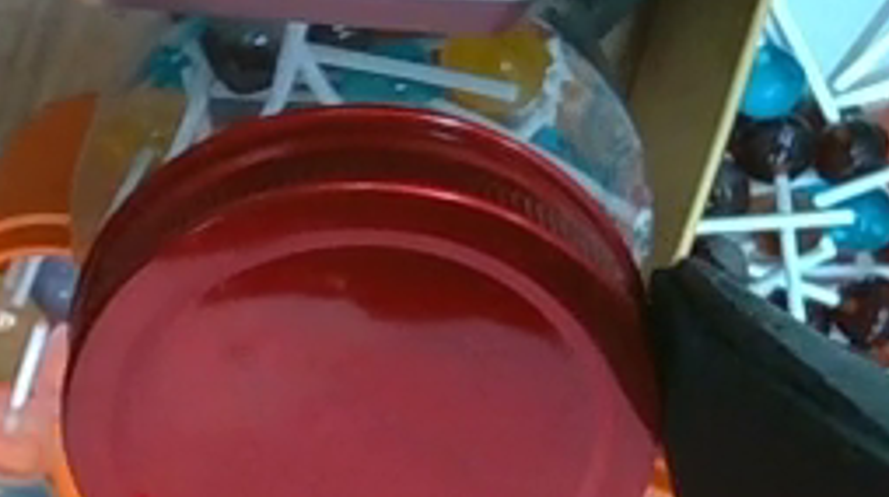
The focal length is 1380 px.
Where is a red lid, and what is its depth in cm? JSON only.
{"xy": [365, 379], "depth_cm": 13.1}
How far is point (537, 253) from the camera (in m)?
0.12
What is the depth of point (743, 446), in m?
0.11
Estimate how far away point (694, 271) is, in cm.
13.8
